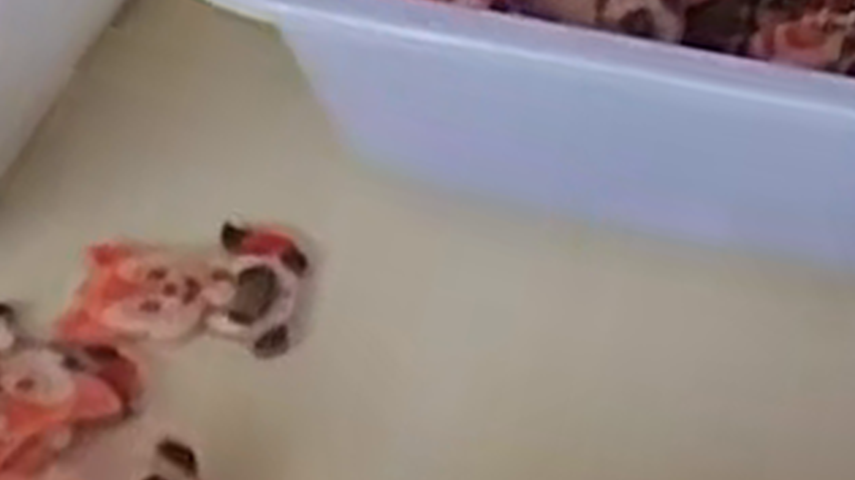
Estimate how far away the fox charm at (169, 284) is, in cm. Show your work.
Edge pixels: (74, 287), (312, 295)
Physical size ≈ 6.3 cm
Size in the image = √((312 - 74)² + (295 - 287)²) = 238 px
Focal length ≈ 1870 px
Distance from the camera = focal length · physical size / size in the image = 1870 · 6.3 / 238 = 49.5 cm
